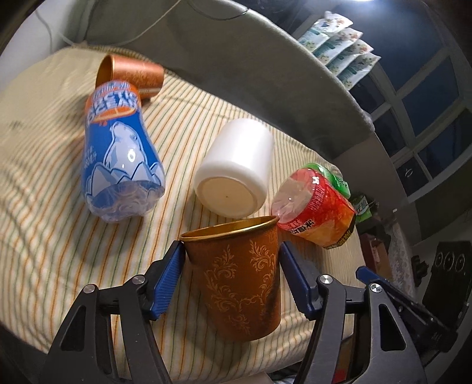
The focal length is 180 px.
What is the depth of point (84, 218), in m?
0.115
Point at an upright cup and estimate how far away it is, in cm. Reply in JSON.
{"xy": [236, 278], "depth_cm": 9.6}
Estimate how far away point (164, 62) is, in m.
0.300
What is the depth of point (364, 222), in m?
0.657
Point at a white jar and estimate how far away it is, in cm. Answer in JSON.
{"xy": [236, 174], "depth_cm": 14.6}
